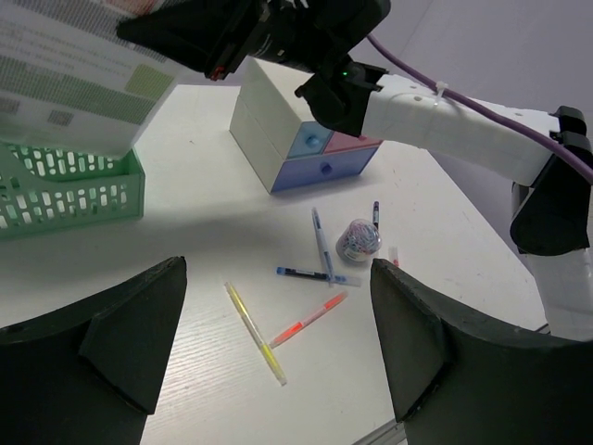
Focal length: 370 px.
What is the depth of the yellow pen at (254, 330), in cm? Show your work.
Physical size ≈ 15.1 cm
Opposite edges: (226, 283), (285, 383)
Apparent size = √((285 − 226)² + (383 − 283)²) = 116 px
Depth = focal length × physical size / apparent size = 370 × 15.1 / 116 = 48.2 cm
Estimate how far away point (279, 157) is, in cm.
58.7
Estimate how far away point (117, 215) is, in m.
0.50
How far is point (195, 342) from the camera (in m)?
0.45
